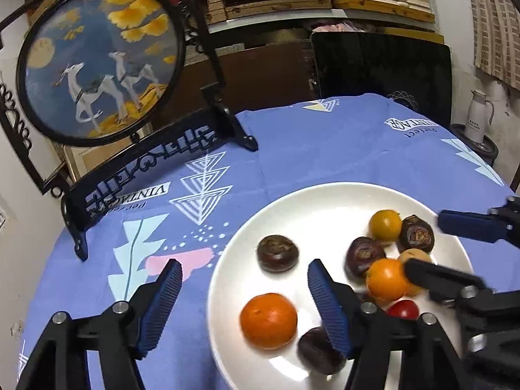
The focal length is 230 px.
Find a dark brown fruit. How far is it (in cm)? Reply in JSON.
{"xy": [277, 252], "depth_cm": 20.5}
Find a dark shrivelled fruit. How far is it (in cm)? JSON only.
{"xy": [315, 349], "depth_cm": 12.6}
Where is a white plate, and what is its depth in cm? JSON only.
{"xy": [323, 217], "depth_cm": 24.4}
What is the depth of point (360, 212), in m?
0.235
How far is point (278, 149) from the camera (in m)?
0.401
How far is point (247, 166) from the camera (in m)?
0.386
